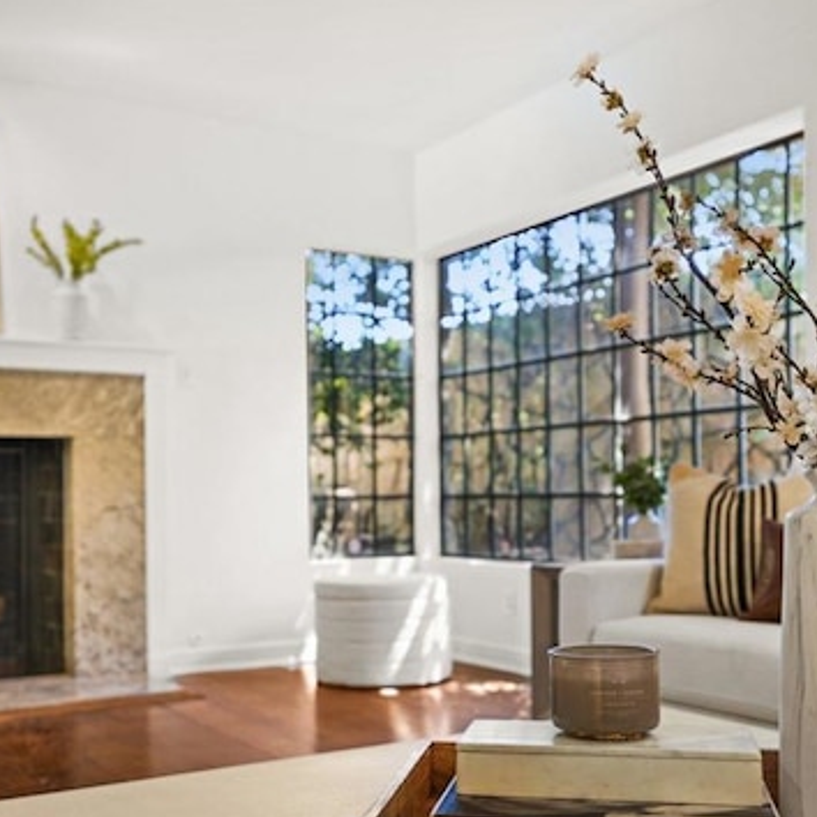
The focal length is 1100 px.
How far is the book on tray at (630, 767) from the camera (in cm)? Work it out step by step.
Edges: (458, 753), (761, 763)
Real size: about 29.1 cm
Size in pixels = sqrt((761 - 458)^2 + (763 - 753)^2) = 303 px
Depth = focal length * real size / size in pixels = 1100 * 29.1 / 303 = 105.6 cm
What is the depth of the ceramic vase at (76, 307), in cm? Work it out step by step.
Edges: (75, 282), (75, 341)
Real size: about 25.6 cm
Size in pixels = 341 - 282 = 59 px
Depth = focal length * real size / size in pixels = 1100 * 25.6 / 59 = 477.3 cm
